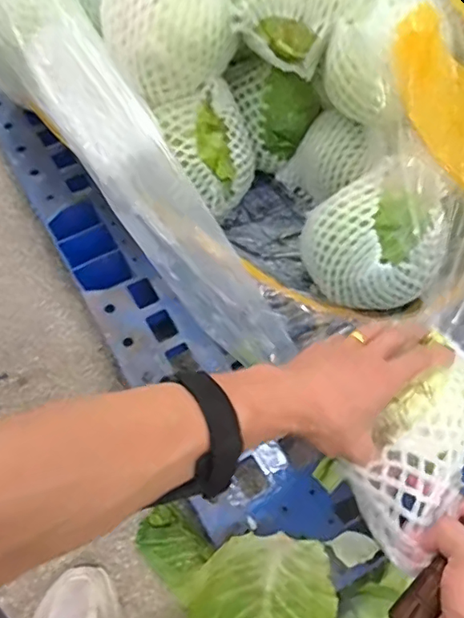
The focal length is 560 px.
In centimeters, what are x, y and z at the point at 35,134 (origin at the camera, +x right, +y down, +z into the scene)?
(-27.8, -24.6, 83.1)

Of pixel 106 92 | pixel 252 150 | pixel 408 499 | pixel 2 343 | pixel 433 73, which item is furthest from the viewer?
pixel 2 343

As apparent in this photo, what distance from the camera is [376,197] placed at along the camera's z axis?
565 millimetres

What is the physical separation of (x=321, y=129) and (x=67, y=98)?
0.289 metres

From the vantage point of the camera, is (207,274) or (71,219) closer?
(207,274)

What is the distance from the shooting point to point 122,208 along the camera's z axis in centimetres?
62.1

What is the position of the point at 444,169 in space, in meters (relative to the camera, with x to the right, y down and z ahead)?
(0.212, -0.138, 0.555)

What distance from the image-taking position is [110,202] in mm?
618

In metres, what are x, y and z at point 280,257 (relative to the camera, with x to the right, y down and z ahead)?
(0.062, -0.063, 0.706)

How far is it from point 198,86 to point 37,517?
0.500 metres

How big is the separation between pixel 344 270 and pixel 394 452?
8.79 inches

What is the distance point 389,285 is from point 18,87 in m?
0.481

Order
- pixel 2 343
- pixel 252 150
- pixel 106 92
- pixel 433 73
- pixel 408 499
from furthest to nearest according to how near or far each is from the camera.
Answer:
pixel 2 343
pixel 252 150
pixel 106 92
pixel 433 73
pixel 408 499

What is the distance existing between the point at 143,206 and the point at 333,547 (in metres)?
0.399

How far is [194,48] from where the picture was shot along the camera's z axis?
574 millimetres

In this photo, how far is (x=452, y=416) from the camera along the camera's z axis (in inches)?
17.13

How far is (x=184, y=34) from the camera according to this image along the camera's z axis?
0.561 meters

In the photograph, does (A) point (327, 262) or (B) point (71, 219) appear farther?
(B) point (71, 219)

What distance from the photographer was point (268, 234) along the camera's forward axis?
2.406 feet

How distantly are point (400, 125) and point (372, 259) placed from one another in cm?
14.1

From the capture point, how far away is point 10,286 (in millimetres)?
871

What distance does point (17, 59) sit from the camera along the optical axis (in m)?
0.648
